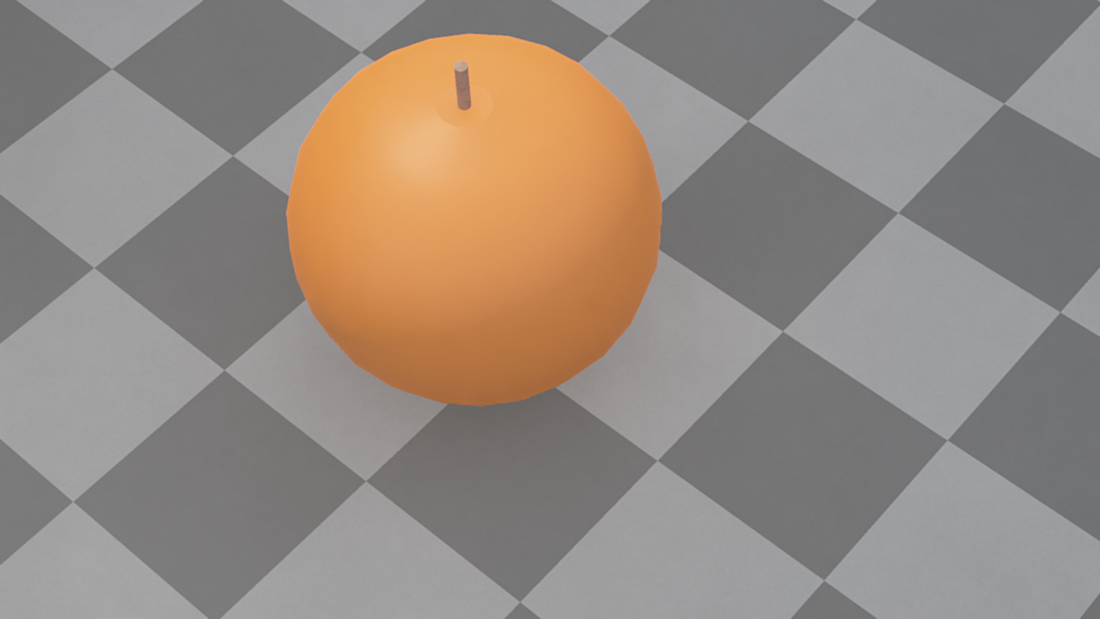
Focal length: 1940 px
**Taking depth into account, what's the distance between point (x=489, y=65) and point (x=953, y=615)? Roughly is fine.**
13 centimetres

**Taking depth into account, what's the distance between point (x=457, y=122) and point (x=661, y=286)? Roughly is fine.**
8 centimetres

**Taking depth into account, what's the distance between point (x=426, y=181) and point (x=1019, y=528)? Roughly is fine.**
13 centimetres

